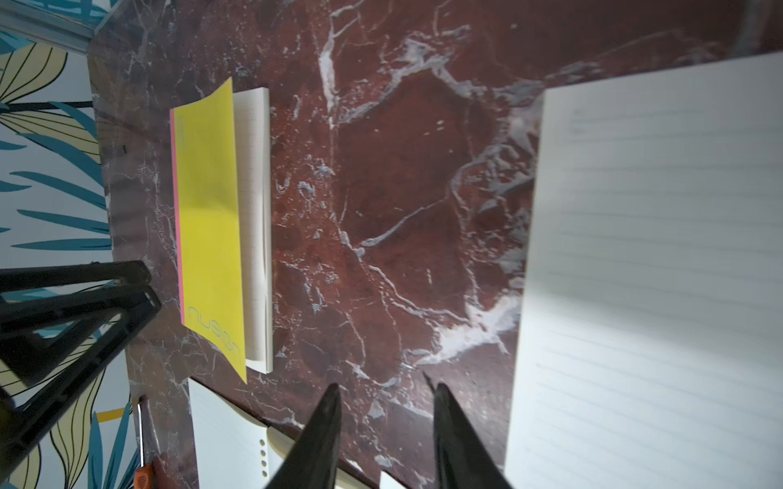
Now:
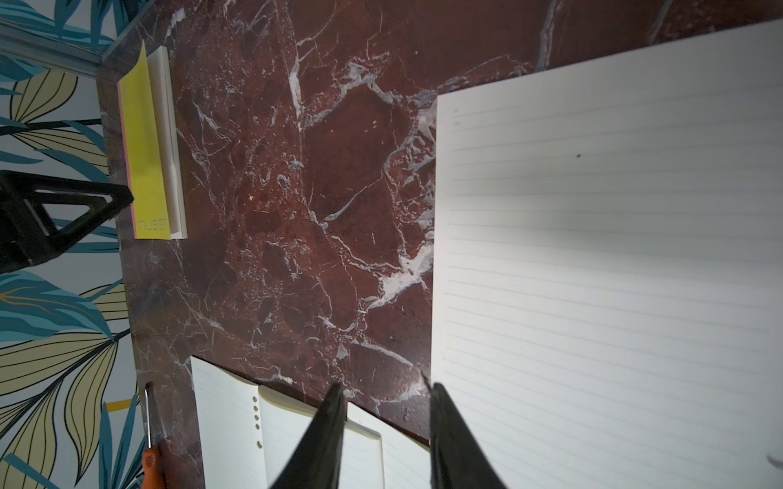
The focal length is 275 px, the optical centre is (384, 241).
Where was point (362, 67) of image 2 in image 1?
[426, 46]
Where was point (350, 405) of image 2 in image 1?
[384, 473]
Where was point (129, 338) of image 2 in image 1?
hidden
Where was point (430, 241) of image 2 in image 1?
[516, 291]
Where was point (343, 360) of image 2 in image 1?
[377, 420]
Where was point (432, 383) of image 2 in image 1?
[506, 475]
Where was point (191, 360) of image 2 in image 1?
[189, 381]
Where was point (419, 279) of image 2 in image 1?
[494, 338]
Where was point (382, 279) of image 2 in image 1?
[439, 330]
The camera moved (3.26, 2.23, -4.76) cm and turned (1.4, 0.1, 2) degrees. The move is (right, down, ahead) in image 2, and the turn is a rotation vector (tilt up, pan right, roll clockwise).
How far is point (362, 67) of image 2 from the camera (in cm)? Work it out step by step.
Same point in image 1: (426, 46)
Lens distortion: small, but non-square pixels can throw off triangulation
Depth by eye ≈ 18.8 cm
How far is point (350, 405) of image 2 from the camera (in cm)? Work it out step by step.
Same point in image 1: (384, 473)
Lens distortion: small, but non-square pixels can throw off triangulation
Depth by eye ≈ 22.3 cm
